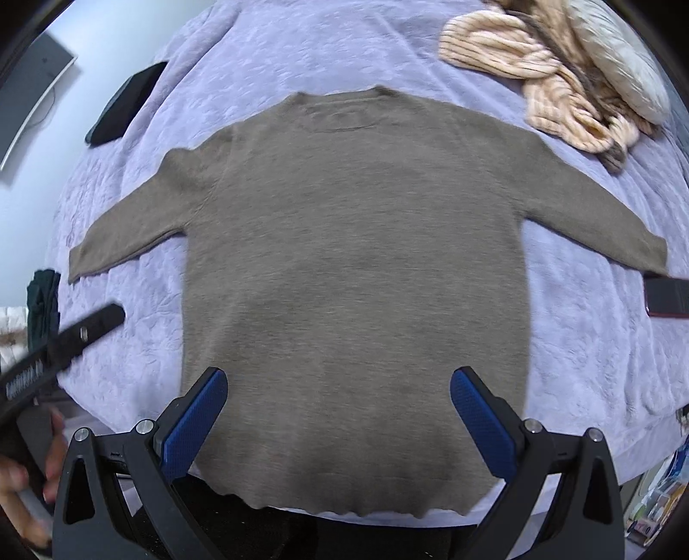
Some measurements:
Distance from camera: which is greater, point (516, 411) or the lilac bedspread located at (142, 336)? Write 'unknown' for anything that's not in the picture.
The lilac bedspread located at (142, 336)
